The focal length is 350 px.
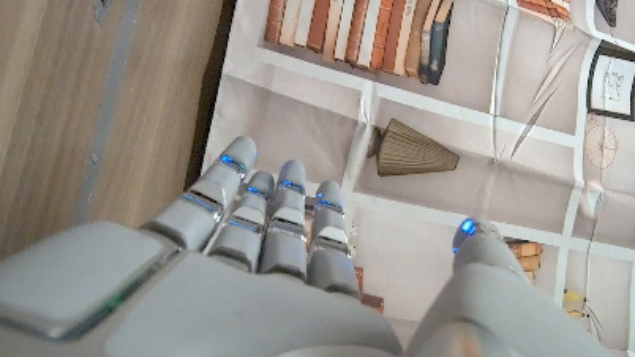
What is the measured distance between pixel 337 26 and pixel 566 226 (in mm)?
451

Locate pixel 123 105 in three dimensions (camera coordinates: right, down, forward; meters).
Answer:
(-0.135, -0.047, 0.264)

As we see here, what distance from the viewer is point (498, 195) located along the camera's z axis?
0.506 metres

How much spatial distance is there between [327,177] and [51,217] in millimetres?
320

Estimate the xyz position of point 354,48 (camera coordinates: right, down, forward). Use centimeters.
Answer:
(5.4, -16.7, 49.1)

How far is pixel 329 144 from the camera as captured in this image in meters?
0.478

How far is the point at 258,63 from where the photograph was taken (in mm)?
461

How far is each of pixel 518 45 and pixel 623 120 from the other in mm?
222

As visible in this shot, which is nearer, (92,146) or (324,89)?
(92,146)

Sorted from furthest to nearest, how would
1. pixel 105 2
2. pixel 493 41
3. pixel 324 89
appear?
pixel 493 41
pixel 324 89
pixel 105 2

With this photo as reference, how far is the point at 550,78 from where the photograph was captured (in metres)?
0.526

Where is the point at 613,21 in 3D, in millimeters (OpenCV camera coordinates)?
(503, -246, 553)

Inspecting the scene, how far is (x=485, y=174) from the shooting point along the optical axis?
0.502 meters

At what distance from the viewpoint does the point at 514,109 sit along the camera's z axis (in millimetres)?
514

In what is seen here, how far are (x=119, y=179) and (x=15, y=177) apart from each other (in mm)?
103

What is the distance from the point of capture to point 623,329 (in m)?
0.507

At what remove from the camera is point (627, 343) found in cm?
50.4

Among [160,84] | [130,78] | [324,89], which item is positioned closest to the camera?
[130,78]

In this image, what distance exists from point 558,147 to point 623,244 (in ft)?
0.613

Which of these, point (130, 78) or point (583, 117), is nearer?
point (130, 78)

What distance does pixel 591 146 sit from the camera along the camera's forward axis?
0.525 meters

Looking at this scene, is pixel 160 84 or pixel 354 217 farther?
pixel 354 217

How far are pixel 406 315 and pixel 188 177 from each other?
336mm
